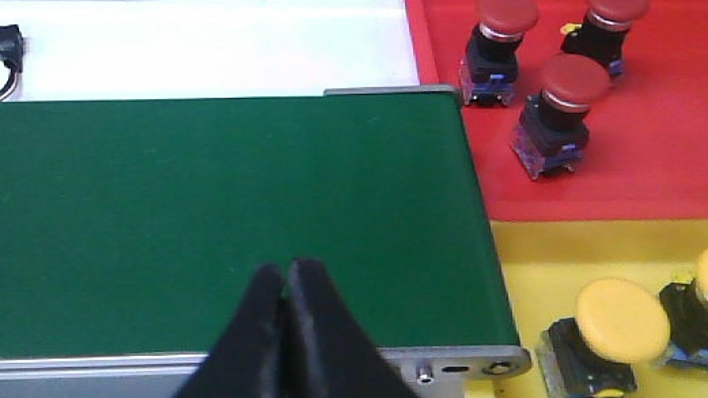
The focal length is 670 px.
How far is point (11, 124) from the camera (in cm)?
36.9
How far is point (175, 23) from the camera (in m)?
0.527
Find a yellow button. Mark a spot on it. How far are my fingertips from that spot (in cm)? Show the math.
Where the fingertips would meet: pixel (300, 316), depth ≈ 11.7 cm
Yellow button: pixel (621, 321), depth ≈ 28.5 cm
Ahead = object depth - fingertip depth = 28.5 - 11.7 = 16.8 cm
Right of the fingertips ≈ 13.9 cm
Down from the fingertips ≈ 4.8 cm
Total distance = √(ahead² + right² + down²) = √(16.8² + 13.9² + 4.8²) = 22.3 cm
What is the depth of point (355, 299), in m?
0.303
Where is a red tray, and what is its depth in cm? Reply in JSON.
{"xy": [651, 165], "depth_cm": 42.8}
